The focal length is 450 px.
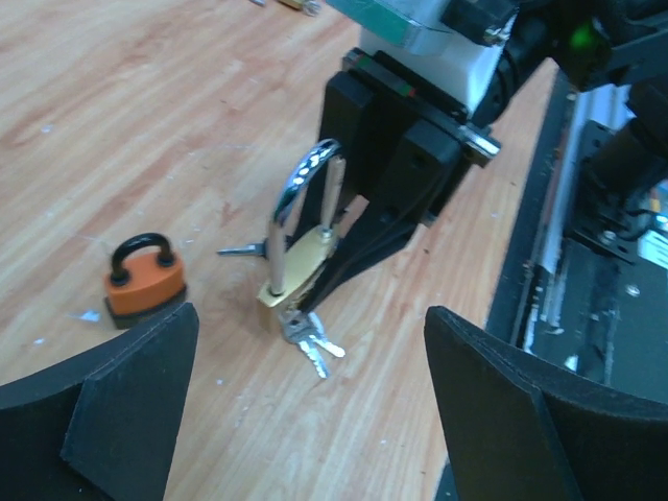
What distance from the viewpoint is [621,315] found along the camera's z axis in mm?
377

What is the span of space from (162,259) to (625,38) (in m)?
0.260

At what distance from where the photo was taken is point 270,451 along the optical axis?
0.802 feet

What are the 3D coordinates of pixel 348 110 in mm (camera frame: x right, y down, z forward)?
(6, -60, 195)

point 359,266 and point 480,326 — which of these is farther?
point 480,326

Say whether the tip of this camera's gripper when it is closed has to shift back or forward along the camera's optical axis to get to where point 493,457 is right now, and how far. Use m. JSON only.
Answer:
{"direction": "back", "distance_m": 0.056}

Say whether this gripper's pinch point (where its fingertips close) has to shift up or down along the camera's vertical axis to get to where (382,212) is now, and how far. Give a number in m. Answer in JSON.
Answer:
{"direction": "up", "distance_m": 0.038}

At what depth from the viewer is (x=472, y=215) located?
15.66 inches

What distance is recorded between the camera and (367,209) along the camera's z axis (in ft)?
0.718

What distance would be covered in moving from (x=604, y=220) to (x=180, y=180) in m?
0.382

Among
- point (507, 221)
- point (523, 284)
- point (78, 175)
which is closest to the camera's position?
point (78, 175)

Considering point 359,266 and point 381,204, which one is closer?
point 381,204

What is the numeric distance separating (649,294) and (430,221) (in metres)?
0.264

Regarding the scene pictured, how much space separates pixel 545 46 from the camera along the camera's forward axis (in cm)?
24.8

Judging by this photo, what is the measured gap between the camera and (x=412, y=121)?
0.192 meters

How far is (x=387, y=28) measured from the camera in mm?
145

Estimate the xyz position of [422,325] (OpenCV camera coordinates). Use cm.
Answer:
(6.1, 5.2, 32.0)

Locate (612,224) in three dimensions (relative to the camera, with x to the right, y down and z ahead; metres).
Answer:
(0.258, -0.024, 0.432)

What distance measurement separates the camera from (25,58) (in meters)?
0.353

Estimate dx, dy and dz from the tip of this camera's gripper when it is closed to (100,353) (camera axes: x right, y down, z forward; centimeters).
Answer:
(-4.2, 0.3, -5.3)

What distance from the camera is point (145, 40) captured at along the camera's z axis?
408mm

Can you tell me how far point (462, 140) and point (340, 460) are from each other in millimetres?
183

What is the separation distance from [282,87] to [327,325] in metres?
0.243

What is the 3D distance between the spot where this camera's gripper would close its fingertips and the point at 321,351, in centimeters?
14.5

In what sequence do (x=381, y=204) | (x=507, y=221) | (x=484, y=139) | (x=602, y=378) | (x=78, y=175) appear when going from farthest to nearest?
(x=507, y=221) → (x=602, y=378) → (x=78, y=175) → (x=381, y=204) → (x=484, y=139)

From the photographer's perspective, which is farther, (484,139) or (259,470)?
(259,470)

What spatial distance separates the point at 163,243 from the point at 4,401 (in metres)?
0.167
